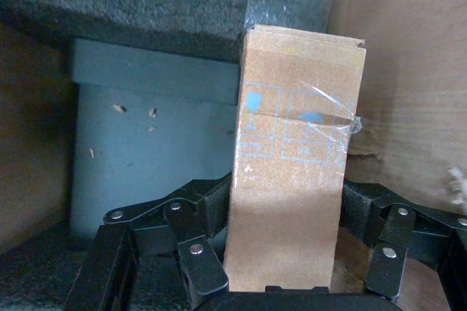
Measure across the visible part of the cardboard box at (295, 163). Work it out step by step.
Actual size ~ 4.9 cm
Edge pixels: (235, 156), (344, 169)
Size in pixels = sqrt((344 - 235)**2 + (169 - 156)**2) = 110 px
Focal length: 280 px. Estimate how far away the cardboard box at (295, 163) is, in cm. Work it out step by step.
Distance from the camera = focal length * actual size / size in pixels = 280 * 4.9 / 110 = 12.5 cm
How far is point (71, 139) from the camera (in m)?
0.307
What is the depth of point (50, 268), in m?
0.255
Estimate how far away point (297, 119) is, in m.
0.123
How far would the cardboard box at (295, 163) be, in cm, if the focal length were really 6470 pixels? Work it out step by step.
Distance from the camera = focal length * actual size / size in pixels = 6470 * 4.9 / 110 = 288.2 cm
